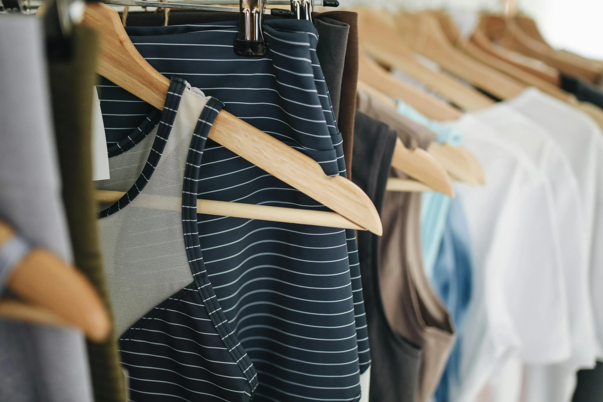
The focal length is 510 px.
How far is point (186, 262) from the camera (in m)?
0.460
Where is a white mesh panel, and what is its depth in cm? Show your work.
Pixel: (149, 223)
Endpoints: (120, 334), (187, 88)
Size in the image = sqrt((187 - 120)**2 + (334 - 88)**2) = 255 px
True size ~ 23.5 cm
Distance = focal length * true size / size in the image = 510 * 23.5 / 255 = 47.0 cm
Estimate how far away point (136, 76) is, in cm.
45.1
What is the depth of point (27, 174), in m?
0.274
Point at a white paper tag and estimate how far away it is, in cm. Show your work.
Pixel: (98, 142)
Endpoints: (95, 88), (100, 179)
Size in the image = sqrt((100 - 95)**2 + (179 - 88)**2) = 91 px
True size ~ 8.3 cm
Distance = focal length * true size / size in the image = 510 * 8.3 / 91 = 46.5 cm
